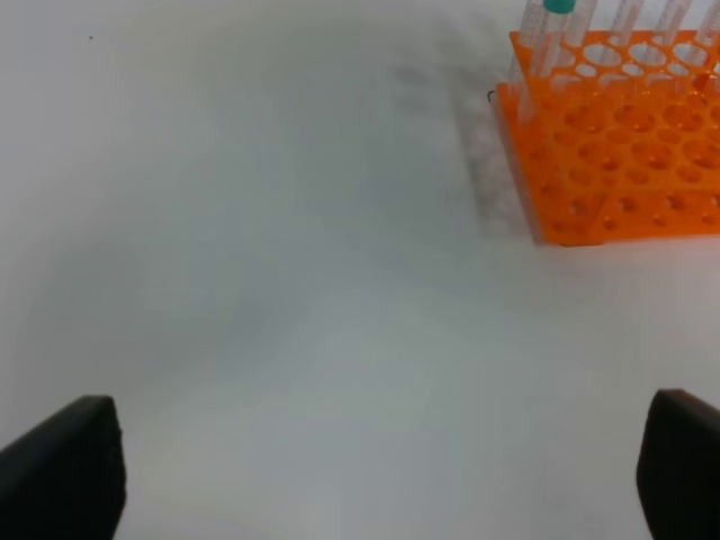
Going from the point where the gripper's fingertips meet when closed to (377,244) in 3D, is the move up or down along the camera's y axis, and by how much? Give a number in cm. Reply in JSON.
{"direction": "up", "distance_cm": 5.0}

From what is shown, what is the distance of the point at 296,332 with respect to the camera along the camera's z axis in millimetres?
421

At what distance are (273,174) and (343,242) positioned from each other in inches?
3.24

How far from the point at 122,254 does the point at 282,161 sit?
0.450 feet

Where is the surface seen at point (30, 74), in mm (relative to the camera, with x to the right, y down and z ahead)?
(-269, -160, 554)

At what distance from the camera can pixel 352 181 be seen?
0.506m

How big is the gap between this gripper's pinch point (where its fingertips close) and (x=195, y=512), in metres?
0.261

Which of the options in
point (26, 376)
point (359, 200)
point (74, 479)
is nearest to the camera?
point (74, 479)

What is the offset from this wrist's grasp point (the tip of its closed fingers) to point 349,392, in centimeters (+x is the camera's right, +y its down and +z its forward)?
(-1.2, 3.9, 27.5)

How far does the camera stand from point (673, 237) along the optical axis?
48.9cm

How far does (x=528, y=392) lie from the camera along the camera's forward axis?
15.98 inches

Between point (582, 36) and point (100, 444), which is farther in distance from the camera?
point (582, 36)

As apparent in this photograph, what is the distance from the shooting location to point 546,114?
1.627ft

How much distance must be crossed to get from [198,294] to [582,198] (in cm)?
26.1

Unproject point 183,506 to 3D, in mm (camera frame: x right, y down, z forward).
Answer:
(-93, 120, 352)

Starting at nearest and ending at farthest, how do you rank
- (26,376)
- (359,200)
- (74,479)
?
(74,479), (26,376), (359,200)

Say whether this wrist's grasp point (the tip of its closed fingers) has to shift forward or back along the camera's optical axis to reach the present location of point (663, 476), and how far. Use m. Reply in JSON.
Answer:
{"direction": "back", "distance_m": 0.030}

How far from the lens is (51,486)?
0.098 metres

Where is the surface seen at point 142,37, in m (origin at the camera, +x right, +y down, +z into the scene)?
(-0.192, -0.204, 0.596)

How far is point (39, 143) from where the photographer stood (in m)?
0.508

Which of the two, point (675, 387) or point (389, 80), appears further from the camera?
point (389, 80)

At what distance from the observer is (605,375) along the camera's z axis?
0.416 metres

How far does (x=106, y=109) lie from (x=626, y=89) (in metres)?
0.402

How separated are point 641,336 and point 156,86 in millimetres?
413

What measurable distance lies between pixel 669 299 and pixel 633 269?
30 millimetres

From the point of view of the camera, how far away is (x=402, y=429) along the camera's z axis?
386mm

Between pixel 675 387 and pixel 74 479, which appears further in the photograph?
pixel 675 387
